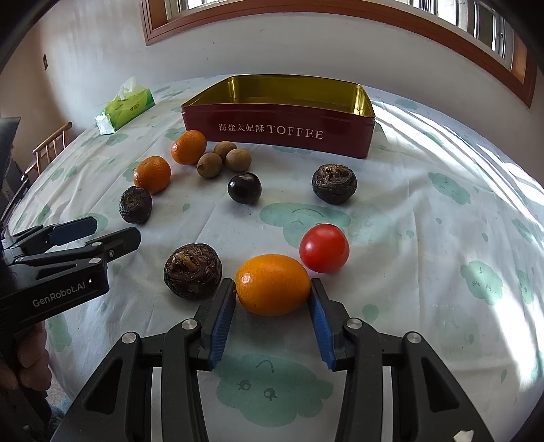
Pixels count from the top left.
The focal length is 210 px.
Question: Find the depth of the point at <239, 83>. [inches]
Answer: The depth of the point at <239, 83> is 12.3 inches.

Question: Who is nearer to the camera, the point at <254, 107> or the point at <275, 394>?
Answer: Of the point at <254, 107> and the point at <275, 394>, the lower depth value goes to the point at <275, 394>.

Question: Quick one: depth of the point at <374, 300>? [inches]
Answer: Judging by eye, the point at <374, 300> is 4.7 inches from the camera.

